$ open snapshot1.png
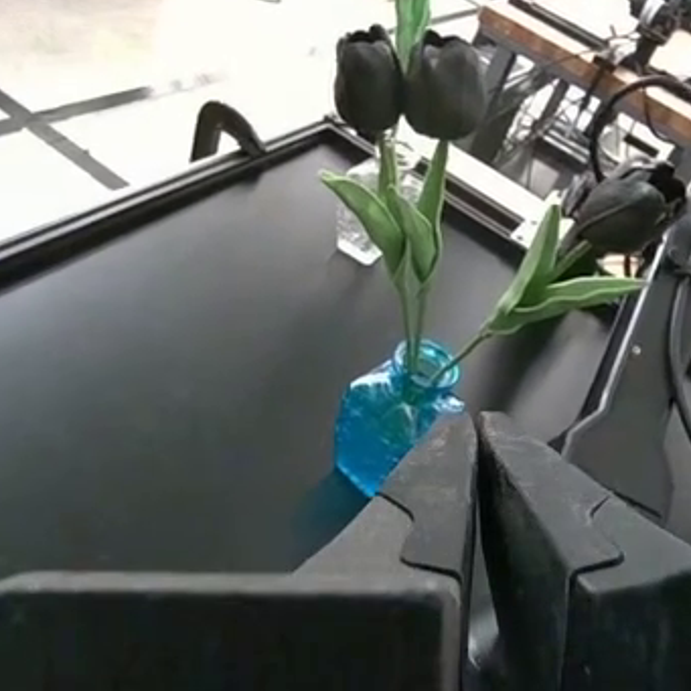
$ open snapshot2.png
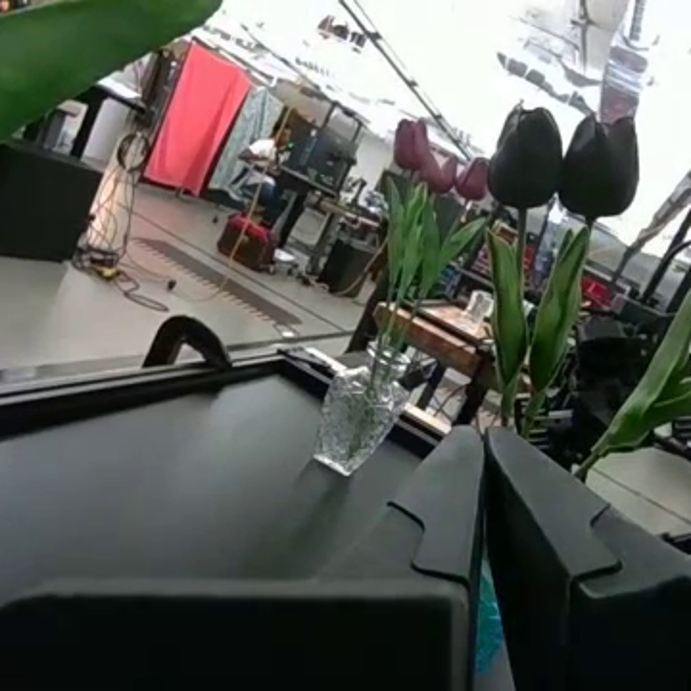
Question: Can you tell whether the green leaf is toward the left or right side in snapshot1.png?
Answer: Right

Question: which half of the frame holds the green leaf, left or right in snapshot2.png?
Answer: Right

